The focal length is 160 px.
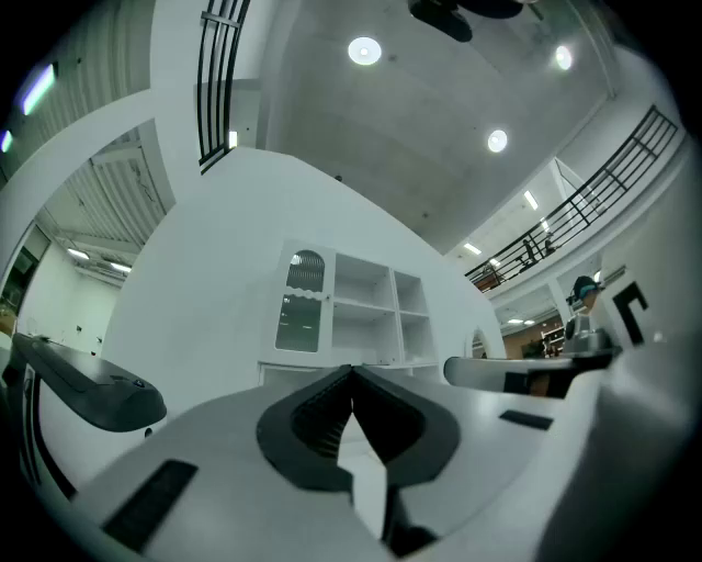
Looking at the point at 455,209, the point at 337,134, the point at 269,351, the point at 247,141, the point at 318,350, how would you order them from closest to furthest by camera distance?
the point at 269,351 < the point at 318,350 < the point at 247,141 < the point at 337,134 < the point at 455,209

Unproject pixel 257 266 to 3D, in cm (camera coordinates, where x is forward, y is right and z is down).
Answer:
(100.9, -61.5, -10.6)

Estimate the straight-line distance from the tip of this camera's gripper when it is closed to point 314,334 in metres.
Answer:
0.638

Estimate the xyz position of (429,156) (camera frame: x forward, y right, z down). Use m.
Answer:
(3.526, 2.092, -3.335)

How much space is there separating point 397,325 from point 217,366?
1.001 m

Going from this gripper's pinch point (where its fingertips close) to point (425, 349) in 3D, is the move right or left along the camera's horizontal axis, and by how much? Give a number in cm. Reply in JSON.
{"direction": "right", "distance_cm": 48.3}

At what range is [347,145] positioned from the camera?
3.541 m

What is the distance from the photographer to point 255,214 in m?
1.204

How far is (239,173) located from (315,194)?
87.1 cm

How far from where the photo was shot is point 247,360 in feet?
2.432

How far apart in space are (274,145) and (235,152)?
220.6 cm

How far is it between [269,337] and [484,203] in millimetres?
6304

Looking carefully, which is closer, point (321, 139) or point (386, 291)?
point (386, 291)

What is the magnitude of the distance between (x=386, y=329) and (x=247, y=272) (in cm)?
94.9

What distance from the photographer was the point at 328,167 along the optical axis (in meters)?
4.043

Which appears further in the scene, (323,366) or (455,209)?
(455,209)

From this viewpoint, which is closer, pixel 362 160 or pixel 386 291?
pixel 386 291

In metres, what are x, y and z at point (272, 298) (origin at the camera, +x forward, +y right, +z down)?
(0.695, -0.345, 0.071)

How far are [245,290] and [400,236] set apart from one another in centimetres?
170.2

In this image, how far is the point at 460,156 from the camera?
3.324 meters

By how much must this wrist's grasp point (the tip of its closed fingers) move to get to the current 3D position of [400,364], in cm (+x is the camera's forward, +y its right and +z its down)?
(69.3, 25.9, 38.5)

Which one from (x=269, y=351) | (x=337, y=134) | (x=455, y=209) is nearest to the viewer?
(x=269, y=351)

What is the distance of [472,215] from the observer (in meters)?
4.399

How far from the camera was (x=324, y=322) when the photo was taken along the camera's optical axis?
0.739m

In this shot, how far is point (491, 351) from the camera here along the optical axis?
1592 mm

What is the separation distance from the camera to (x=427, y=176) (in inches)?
157.67

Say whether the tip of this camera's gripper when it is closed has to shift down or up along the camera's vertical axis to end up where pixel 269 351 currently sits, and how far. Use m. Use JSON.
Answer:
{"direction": "down", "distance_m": 0.222}
